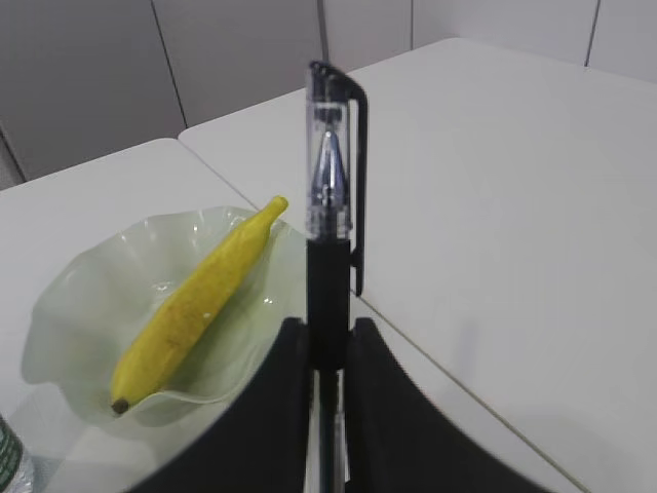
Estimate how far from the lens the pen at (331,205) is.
approx. 4.4in
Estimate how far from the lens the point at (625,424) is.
approx. 12.6in
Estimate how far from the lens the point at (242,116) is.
approx. 31.9in
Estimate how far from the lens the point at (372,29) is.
approx. 51.0in
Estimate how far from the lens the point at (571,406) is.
approx. 13.2in
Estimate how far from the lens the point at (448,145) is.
approx. 26.0in
